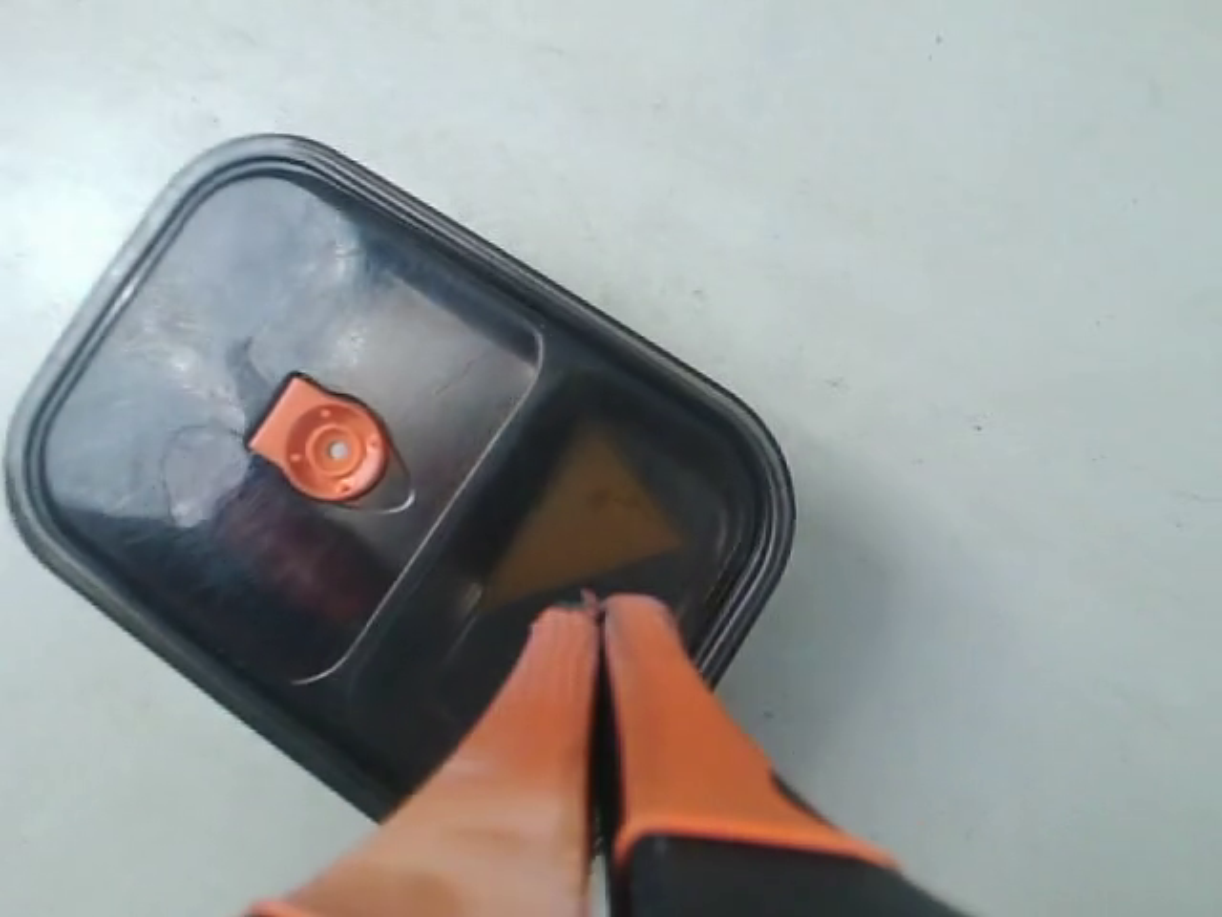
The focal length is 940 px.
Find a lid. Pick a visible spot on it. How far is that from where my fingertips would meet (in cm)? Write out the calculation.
Where the fingertips would meet: pixel (604, 670), depth ≈ 12.0 cm
Lid: pixel (231, 308), depth ≈ 29.2 cm
Ahead = object depth − fingertip depth = 29.2 − 12.0 = 17.2 cm
Right of the fingertips ≈ -11.6 cm
Down from the fingertips ≈ -6.6 cm
Straight-line distance = √(ahead² + right² + down²) = √(17.2² + (-11.6)² + (-6.6)²) = 21.8 cm
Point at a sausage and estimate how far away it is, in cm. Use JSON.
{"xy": [289, 554], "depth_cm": 28.1}
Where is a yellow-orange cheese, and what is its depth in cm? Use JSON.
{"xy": [583, 512], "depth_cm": 28.6}
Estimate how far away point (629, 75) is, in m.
0.356
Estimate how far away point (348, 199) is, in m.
0.292
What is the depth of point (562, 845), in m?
0.067
